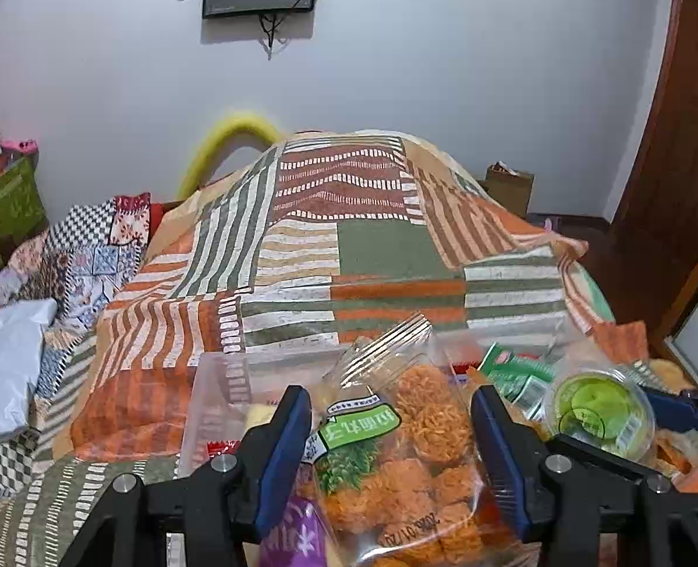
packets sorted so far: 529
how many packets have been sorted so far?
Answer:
529 packets have been sorted so far.
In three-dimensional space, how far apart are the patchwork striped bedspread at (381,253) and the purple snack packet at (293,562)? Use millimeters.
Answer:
314 mm
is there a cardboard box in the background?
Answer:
yes, there's a small brown box behind the bed on the right.
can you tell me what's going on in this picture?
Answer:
a pair of black and blue grippers is in front of a clear bin of packaged snacks, with a patchwork-covered bed and a pale wall behind.
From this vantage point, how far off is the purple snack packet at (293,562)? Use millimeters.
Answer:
85 mm
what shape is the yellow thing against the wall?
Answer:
it's curved like an arch.
